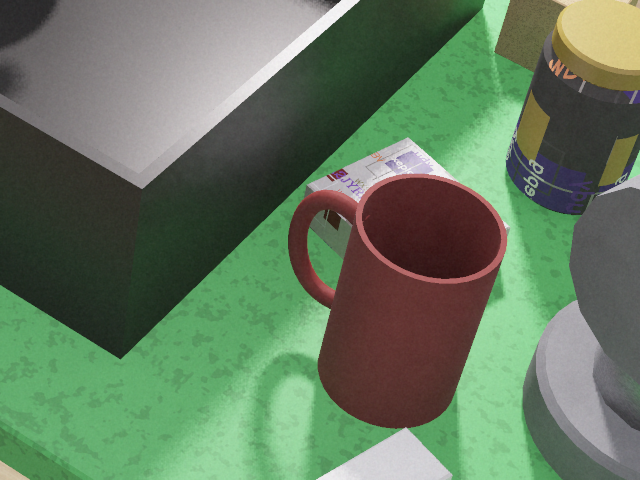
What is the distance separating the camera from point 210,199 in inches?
32.15

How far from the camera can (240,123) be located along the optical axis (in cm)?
80.0

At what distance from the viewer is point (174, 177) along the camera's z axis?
76.1 cm

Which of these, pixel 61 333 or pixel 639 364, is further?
pixel 61 333

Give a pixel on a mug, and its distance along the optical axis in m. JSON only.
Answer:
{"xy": [396, 312], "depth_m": 0.759}

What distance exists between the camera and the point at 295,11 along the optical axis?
1040mm

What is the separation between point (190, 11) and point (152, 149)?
0.133m

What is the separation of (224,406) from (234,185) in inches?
4.52

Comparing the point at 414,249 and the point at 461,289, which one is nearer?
the point at 461,289

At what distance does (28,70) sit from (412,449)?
0.361 metres

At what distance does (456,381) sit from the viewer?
0.816 m

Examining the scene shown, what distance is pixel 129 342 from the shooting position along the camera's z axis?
0.817 m

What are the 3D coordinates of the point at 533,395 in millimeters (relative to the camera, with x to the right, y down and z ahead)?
(108, 79, 819)

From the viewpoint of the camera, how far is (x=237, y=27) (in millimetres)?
1019

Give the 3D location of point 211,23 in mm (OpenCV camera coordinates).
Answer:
(-68, -136, 1017)

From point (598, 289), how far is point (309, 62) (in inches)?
7.84

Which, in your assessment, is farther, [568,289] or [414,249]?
[568,289]

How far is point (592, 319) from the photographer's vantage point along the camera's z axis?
764 millimetres
